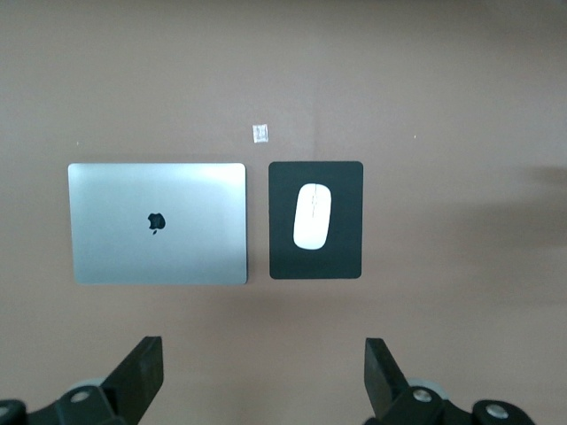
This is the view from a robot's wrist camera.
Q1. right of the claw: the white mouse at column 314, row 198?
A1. yes

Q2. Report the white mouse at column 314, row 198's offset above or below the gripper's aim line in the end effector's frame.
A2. up 5.4 centimetres

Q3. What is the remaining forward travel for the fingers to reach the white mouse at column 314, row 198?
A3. 44.1 centimetres

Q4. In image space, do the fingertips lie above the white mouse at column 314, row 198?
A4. no

